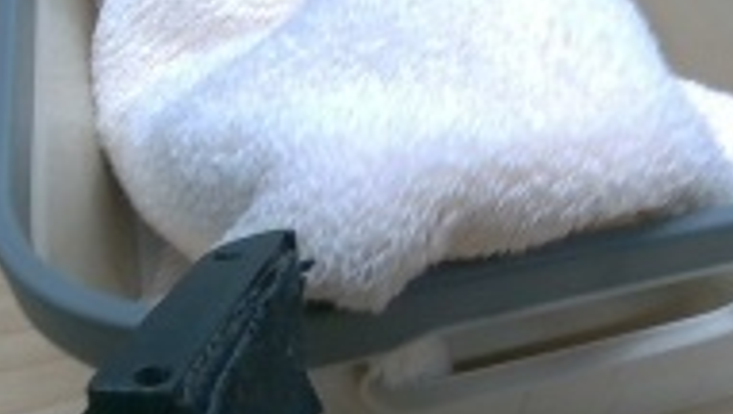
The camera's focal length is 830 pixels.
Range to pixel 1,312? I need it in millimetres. ~234 millimeters.
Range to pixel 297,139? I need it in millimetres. ~131 millimeters.
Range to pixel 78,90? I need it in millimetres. ~211 millimeters.
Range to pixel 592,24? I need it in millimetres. ~137 millimeters.
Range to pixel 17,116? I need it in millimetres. ~159 millimeters.
